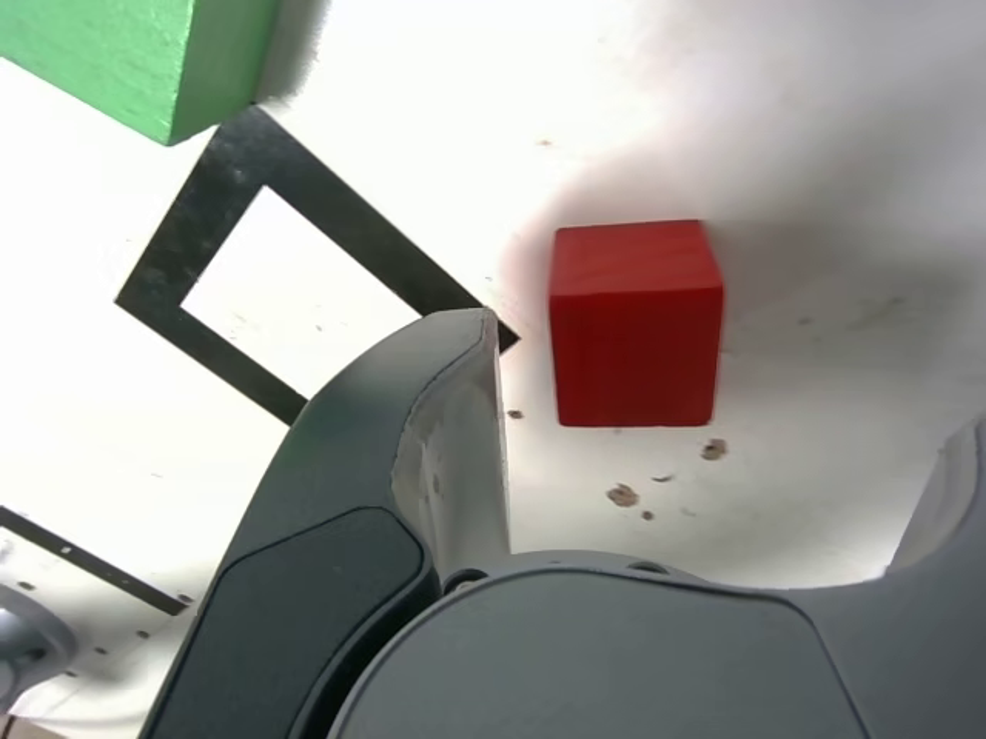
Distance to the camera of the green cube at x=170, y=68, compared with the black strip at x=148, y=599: closer.
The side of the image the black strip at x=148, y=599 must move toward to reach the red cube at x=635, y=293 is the right.
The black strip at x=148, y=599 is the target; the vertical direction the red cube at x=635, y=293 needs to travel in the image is down.
